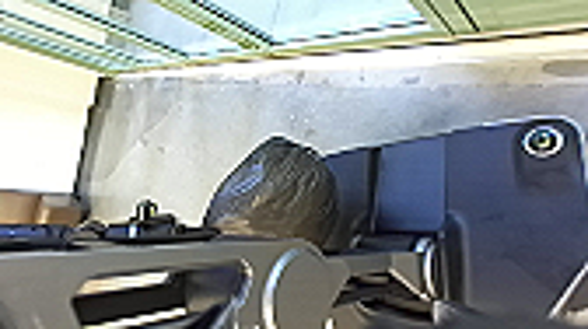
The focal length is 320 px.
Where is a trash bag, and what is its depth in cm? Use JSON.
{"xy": [274, 197], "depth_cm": 54.2}
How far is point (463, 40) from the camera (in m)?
0.936
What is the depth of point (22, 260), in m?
0.207
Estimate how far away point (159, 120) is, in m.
2.487
